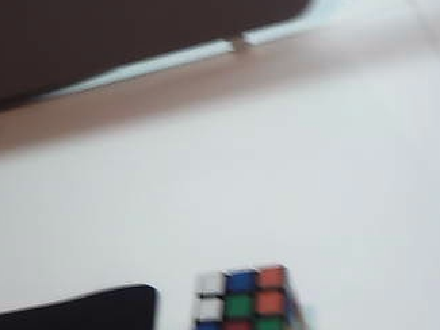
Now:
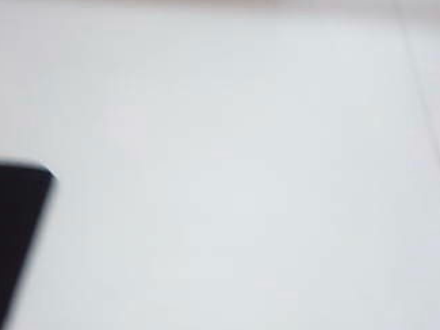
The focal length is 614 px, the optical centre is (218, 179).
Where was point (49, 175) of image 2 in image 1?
[150, 288]
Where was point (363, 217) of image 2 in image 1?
[433, 246]
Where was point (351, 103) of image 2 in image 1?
[401, 141]
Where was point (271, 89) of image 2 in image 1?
[325, 151]
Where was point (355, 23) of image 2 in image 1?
[391, 64]
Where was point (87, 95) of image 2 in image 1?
[168, 206]
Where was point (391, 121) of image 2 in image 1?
out of view
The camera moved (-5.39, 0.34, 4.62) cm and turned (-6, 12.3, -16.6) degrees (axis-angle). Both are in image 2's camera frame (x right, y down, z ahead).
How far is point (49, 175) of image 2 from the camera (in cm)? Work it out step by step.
Same point in image 1: (150, 288)
Lens distortion: small
Without the rotation = (150, 288) rotated by (6, -12.3, 16.6) degrees = (-6, 183)
Shift in x = -6 - 49 = -55 px
Pixels from centre = -6 - 218 = -224 px
Depth = (focal length × move right - pixels from centre × move ahead) / shift = (614 × (-5.39) - (-224) × 4.62) / (-55) = (-3309.46 - (-1034.88)) / (-55) = -2274.58 / (-55) = 41.4 cm
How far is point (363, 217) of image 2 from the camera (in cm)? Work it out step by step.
Same point in image 1: (433, 246)
Lens distortion: small
Without the rotation = (433, 246) rotated by (6, -12.3, 16.6) degrees = (277, 217)
Shift in x = 277 - 363 = -86 px
Pixels from centre = 277 - 218 = 59 px
Depth = (focal length × move right - pixels from centre × move ahead) / shift = (614 × (-5.39) - 59 × 4.62) / (-86) = (-3309.46 - 272.58) / (-86) = -3582.04 / (-86) = 41.7 cm
